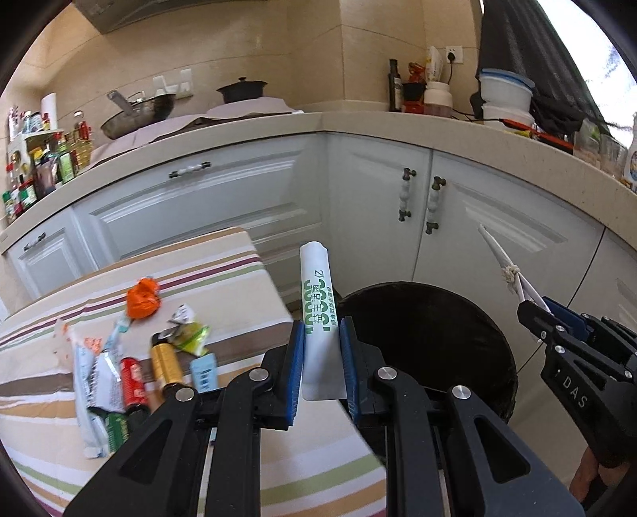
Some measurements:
Find the depth of the spot at pixel (321, 139).
68.0 cm
Find the distance between the spot at pixel (359, 356) and the camera.
8.9 cm
Quick one: the spot at pixel (509, 163) or the spot at pixel (303, 171), which is farther out from the camera?
The spot at pixel (303, 171)
The spot at pixel (311, 266) or the spot at pixel (280, 84): which one is farther away from the camera?
The spot at pixel (280, 84)
What's the depth of the spot at pixel (342, 436) in this frame?
13.2 cm
Say how far the spot at pixel (342, 436) is from the spot at pixel (303, 171).
71.5 cm
